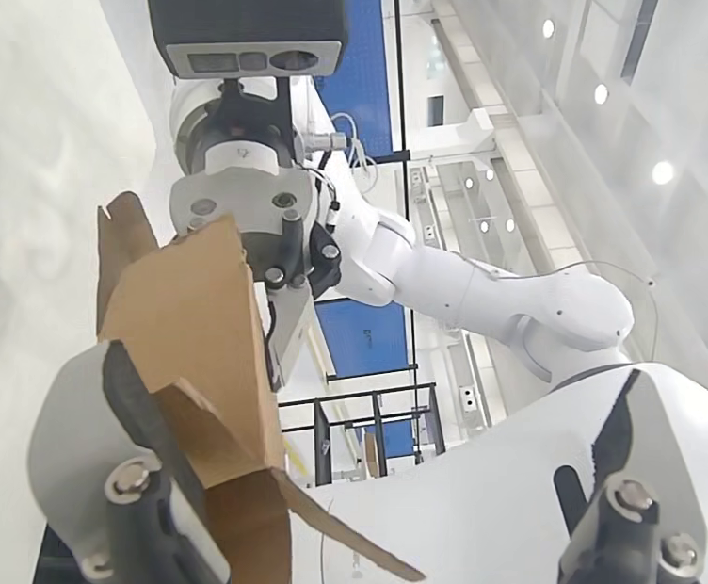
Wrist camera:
In three-dimensional space, how far apart are the spot at <677, 328> and the spot at <97, 39>?
Answer: 524 cm
I want to know how far the spot at <459, 131> is from the camera.
Answer: 646 cm
Tell me the distance from the viewpoint to the spot at <677, 328>.
Answer: 429 cm
What's the z-distance of the spot at <505, 96> from the camera?
Answer: 661 cm
